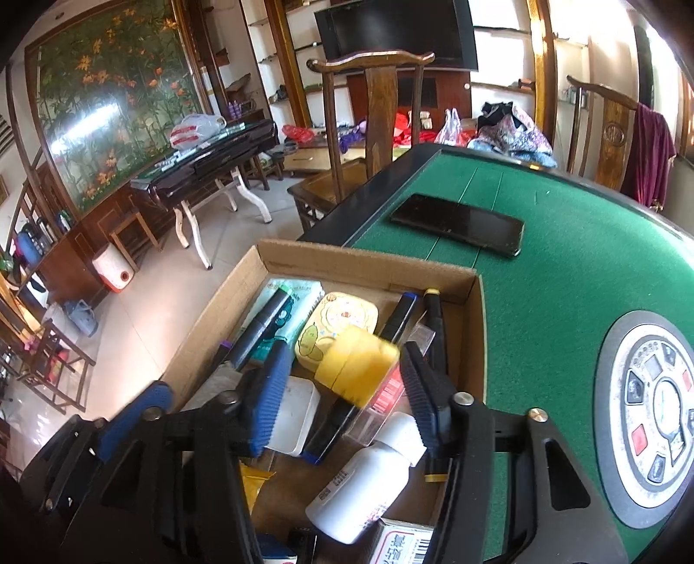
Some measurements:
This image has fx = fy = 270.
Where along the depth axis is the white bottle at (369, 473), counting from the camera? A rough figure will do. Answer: About 10 cm
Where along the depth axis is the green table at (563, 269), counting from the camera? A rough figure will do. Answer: About 21 cm
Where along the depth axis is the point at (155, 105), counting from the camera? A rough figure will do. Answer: About 174 cm
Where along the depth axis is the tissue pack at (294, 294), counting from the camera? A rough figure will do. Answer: About 20 cm
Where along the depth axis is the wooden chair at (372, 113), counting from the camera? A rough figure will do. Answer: About 66 cm
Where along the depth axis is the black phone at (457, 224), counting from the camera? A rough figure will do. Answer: About 28 cm
